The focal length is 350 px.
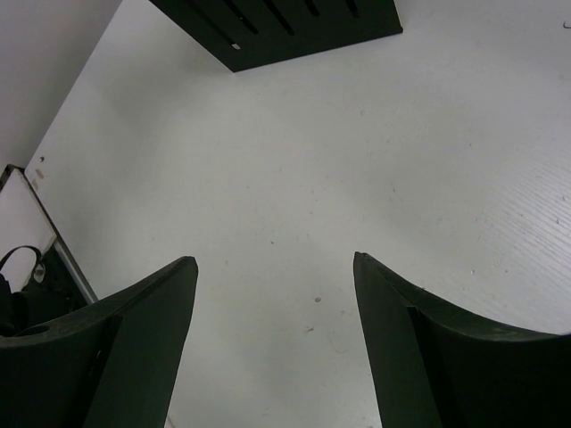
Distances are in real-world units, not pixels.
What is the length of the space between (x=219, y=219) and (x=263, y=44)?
0.182 m

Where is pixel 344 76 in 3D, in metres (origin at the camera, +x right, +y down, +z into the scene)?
(0.055, -0.134, 0.334)

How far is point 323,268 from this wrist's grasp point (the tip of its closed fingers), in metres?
0.169

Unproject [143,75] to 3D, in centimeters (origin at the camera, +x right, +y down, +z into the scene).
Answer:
(-19.8, -19.4, 48.0)

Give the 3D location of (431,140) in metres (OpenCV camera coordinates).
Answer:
(0.118, -0.062, 0.287)

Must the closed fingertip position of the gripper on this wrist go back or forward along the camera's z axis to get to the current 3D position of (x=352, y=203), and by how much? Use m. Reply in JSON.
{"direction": "forward", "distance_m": 0.160}

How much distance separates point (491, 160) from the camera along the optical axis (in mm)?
264

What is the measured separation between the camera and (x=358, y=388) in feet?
0.924

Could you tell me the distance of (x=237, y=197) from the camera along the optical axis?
1.210 ft

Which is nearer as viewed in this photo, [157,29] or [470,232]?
[470,232]

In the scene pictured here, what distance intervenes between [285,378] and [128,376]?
0.252m

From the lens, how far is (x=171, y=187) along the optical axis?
41.7 cm

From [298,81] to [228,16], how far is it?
0.293 ft

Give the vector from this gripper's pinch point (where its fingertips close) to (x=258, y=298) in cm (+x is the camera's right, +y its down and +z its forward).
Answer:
(-2.3, 5.9, 18.8)

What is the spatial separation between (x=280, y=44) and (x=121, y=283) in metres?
0.330

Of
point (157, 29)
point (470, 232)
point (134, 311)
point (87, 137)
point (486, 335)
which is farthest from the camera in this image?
point (87, 137)

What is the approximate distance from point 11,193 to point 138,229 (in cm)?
32.8

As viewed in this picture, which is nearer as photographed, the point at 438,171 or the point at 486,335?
the point at 486,335

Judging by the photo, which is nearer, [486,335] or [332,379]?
[486,335]

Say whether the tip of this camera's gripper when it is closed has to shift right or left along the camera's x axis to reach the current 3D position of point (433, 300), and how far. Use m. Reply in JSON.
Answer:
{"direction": "right", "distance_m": 0.044}

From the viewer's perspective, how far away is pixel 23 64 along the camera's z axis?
53.9 cm

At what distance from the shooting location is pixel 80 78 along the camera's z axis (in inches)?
21.78

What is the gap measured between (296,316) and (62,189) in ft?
1.395

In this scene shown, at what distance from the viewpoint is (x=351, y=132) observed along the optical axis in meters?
0.321

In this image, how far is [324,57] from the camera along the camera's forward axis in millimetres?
348

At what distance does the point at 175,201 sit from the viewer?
0.411 metres

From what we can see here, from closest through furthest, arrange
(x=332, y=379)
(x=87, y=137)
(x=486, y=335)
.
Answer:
(x=486, y=335) < (x=332, y=379) < (x=87, y=137)
